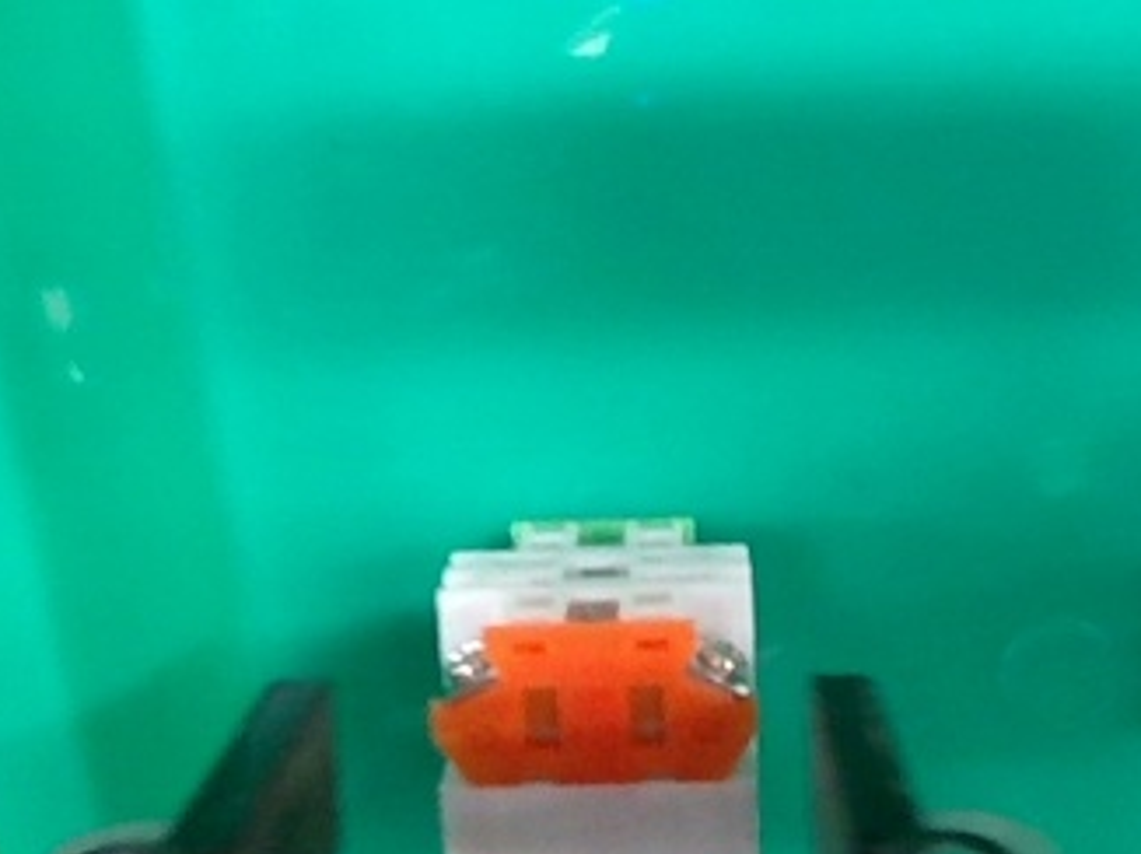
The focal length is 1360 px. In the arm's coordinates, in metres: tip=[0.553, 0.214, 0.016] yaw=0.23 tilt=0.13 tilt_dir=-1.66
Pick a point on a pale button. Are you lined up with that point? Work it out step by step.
Pale button: pixel (589, 785)
Spot straight below the gripper: (573, 804)
Offset right in the image ~ 0.003 m
Offset up in the image ~ 0.009 m
Image right, in the arm's axes = (cos(yaw), sin(yaw)) = (cos(0.23), sin(0.23)) = (0.974, 0.228)
Image up, in the arm's axes = (-sin(yaw), cos(yaw)) = (-0.228, 0.974)
Move = offset right * image right + offset up * image up = 0.003 * (0.974, 0.228) + 0.009 * (-0.228, 0.974) = (0.001, 0.009) m
Goal = tip + move = (0.553, 0.214) + (0.001, 0.009) = (0.554, 0.223) m
Length of the move = sqrt(0.001**2 + 0.009**2) = 0.009 m
Lined up (within 0.02 m)? 0.009 < 0.02, so yes
